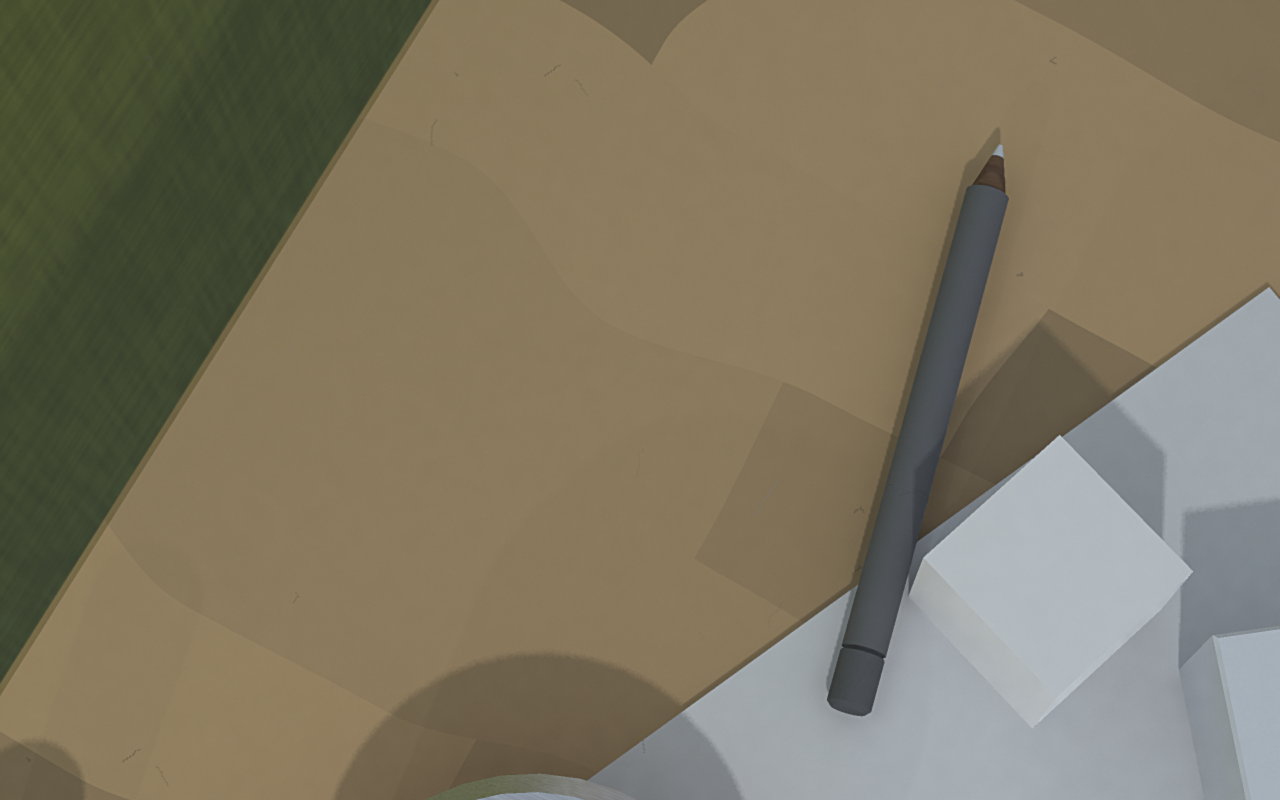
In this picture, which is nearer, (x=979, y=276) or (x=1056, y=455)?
(x=1056, y=455)

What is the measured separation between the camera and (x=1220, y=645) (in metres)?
0.503

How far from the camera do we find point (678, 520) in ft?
1.808

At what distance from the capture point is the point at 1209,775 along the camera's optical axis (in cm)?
52.3

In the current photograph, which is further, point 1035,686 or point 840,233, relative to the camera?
point 840,233

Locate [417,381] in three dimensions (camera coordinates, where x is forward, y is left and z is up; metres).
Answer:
(0.560, 0.046, 0.004)

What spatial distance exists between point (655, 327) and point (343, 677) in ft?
0.317

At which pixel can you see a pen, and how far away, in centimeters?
(920, 443), 54.3 centimeters

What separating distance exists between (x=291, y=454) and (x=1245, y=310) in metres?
0.200

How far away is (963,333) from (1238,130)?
7.8 centimetres

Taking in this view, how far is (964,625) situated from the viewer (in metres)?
0.521

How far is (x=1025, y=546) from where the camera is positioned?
1.672ft

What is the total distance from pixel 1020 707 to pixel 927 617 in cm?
2.6

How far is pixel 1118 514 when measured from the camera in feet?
1.677

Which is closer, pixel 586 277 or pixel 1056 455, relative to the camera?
pixel 1056 455

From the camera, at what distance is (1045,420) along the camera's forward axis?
0.556 meters

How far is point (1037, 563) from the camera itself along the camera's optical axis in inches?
20.02

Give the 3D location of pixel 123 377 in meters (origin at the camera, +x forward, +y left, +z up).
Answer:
(1.029, 0.197, 0.009)
